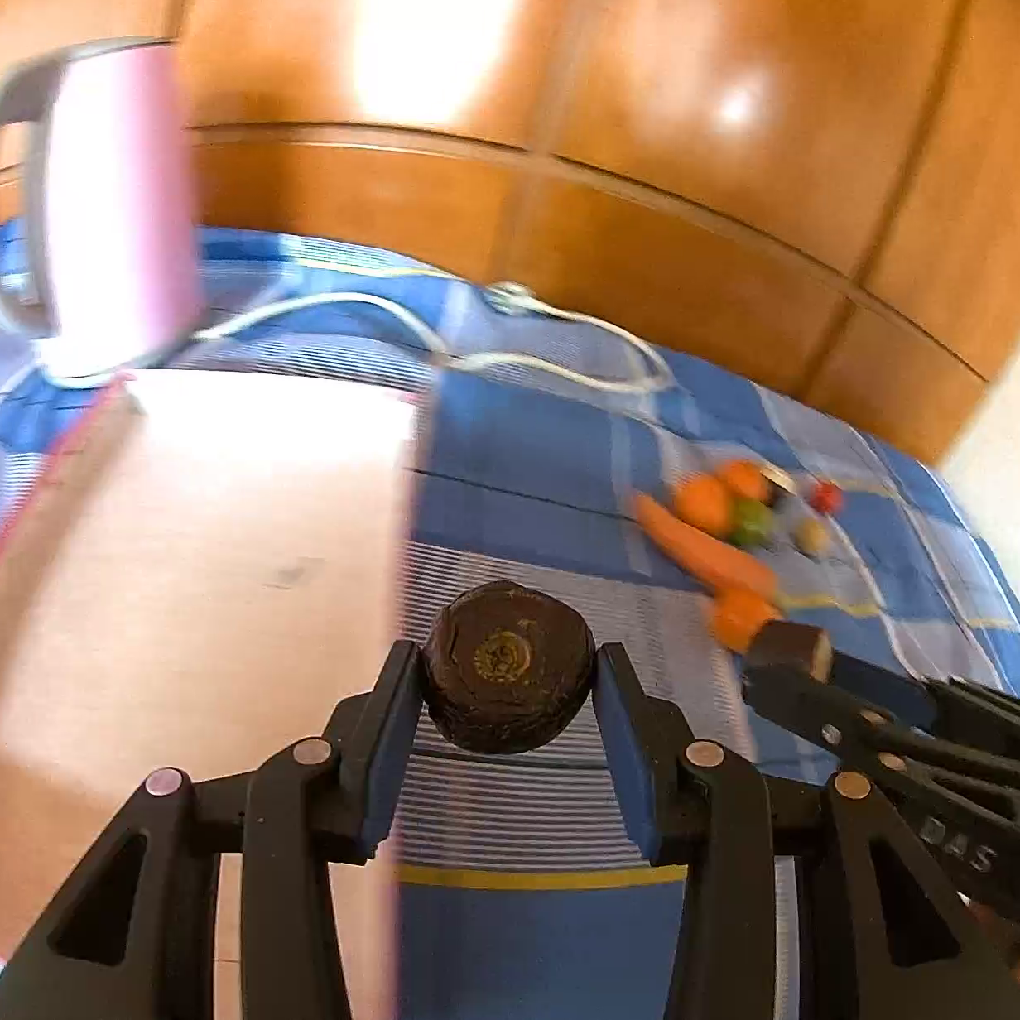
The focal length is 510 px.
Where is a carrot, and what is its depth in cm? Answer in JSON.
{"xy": [719, 565], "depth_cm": 26.2}
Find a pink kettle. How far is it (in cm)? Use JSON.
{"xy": [112, 293], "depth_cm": 22.6}
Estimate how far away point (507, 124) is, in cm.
34.6
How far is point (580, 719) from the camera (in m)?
0.196
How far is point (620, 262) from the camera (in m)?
0.441
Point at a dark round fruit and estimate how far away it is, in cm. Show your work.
Location: (507, 659)
Edges: (427, 644), (584, 699)
Size in the image = √((584 - 427)² + (699 - 644)²) = 166 px
Actual size ≈ 3.6 cm
Distance = focal length × actual size / size in the image = 510 × 3.6 / 166 = 11.1 cm
